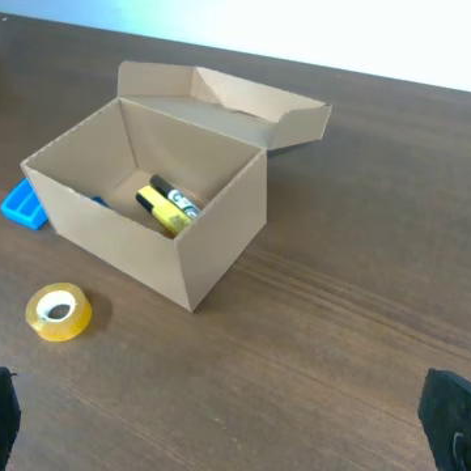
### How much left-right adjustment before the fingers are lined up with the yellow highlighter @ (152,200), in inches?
Left 3.2in

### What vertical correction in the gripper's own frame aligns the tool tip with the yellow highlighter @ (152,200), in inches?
Down 3.7in

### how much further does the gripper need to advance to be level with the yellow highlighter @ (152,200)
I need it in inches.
15.0in

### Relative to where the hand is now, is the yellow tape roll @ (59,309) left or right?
Left

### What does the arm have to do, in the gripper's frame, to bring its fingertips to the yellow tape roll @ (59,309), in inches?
Left 6.2in, then down 6.4in, then forward 10.5in

